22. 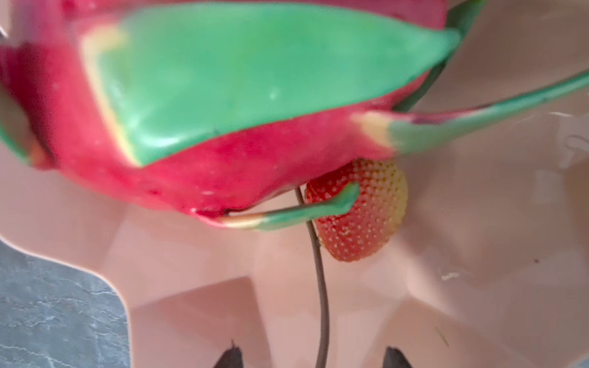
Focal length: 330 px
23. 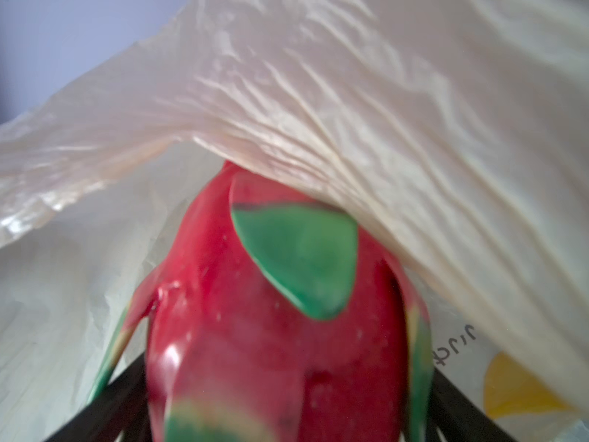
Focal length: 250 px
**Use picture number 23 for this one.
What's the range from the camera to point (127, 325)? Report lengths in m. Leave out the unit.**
0.066

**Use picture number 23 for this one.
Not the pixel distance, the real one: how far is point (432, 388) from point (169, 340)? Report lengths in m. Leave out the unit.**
0.072

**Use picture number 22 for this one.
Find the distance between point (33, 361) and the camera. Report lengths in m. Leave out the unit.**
0.249

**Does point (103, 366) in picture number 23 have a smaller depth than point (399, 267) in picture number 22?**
Yes

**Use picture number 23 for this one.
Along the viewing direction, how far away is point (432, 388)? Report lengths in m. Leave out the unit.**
0.073

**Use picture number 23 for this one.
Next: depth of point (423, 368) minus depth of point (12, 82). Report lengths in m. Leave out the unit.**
-0.283

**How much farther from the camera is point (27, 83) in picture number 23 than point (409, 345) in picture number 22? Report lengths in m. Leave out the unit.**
0.244

